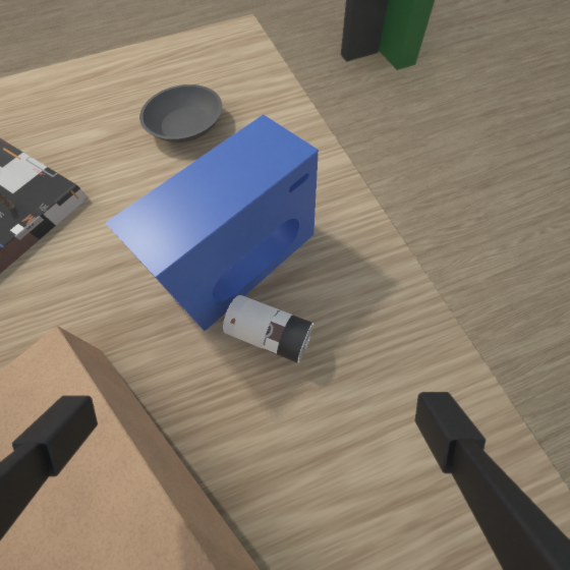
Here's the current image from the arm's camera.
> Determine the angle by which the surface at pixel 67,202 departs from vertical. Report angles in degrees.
1°
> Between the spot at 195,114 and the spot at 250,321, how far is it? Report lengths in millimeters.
229 mm
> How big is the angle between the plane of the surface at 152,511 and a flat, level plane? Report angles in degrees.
10°
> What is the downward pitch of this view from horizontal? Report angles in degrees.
64°
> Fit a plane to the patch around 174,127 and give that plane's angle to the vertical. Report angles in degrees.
90°
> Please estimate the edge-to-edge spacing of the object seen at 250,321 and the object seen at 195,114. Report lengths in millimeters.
158 mm
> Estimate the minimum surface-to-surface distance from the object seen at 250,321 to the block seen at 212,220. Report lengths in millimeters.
5 mm
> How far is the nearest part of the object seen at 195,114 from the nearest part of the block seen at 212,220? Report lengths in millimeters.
91 mm
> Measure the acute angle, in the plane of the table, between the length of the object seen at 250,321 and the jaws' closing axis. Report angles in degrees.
24°
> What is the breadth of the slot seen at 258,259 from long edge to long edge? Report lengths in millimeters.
31 mm
